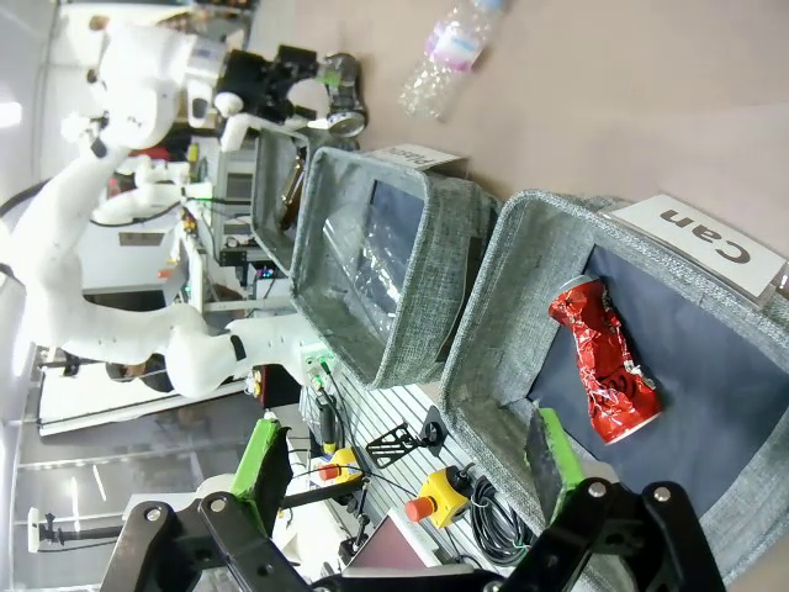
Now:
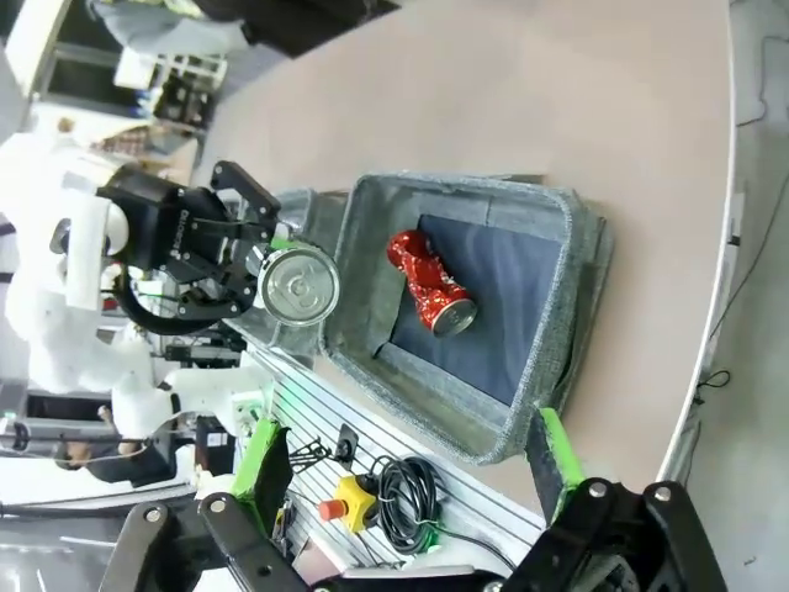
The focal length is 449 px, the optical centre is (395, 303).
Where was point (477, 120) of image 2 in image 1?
[697, 124]
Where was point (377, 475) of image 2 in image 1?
[472, 478]
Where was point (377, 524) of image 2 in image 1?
[466, 521]
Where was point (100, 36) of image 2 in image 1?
out of view
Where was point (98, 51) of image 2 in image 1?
out of view
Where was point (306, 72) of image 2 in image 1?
out of view
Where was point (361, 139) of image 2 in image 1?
[487, 88]
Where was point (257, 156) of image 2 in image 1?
hidden
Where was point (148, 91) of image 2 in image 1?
out of view
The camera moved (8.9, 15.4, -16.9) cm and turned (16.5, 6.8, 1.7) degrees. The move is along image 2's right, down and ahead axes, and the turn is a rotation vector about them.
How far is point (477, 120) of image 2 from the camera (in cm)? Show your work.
In image 1: (697, 124)
Lens distortion: too large to triangulate
Estimated depth ≈ 47.5 cm
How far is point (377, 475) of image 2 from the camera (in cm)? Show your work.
In image 1: (472, 478)
Lens distortion: too large to triangulate
Estimated depth ≈ 76.8 cm
